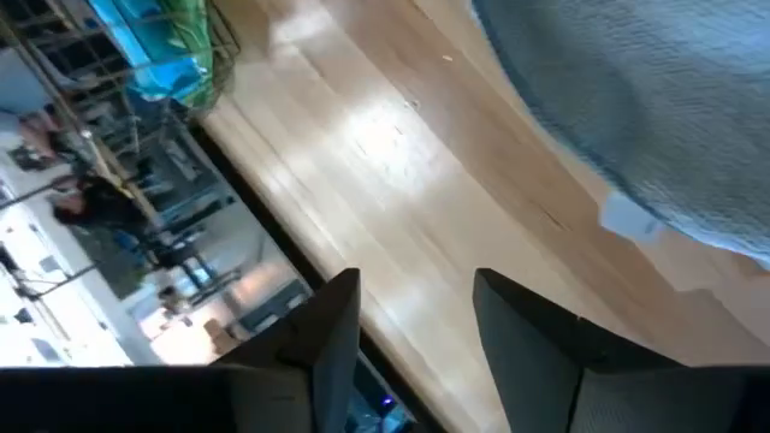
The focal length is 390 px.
Gripper-to-grey cloth at (x=640, y=73) alignment offset, please. Give it in cm. Tell me briefly. -> Shift 6.3 centimetres to the right and 5.7 centimetres up.
Estimate the camera's range to the grey cloth at (x=640, y=73). Give it in cm. Tell me briefly. -> About 11.2 centimetres from the camera.
